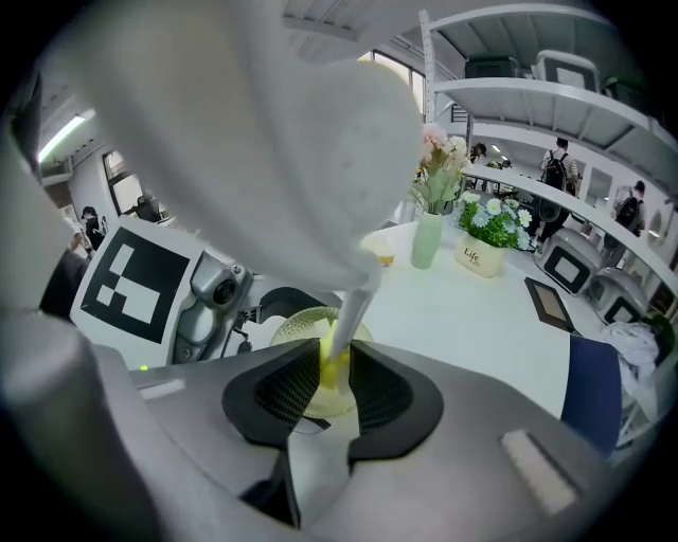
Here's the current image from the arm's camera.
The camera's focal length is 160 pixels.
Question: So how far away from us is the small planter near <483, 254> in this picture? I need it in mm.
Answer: Roughly 299 millimeters.

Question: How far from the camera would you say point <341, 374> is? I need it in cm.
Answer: Roughly 10.4 centimeters.

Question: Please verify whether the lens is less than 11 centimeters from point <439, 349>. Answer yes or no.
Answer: No.

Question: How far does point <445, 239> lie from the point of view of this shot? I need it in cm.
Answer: Roughly 47.3 centimeters.

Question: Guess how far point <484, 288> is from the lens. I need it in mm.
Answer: Roughly 281 millimeters.

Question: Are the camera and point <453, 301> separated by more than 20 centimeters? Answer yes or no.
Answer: Yes.

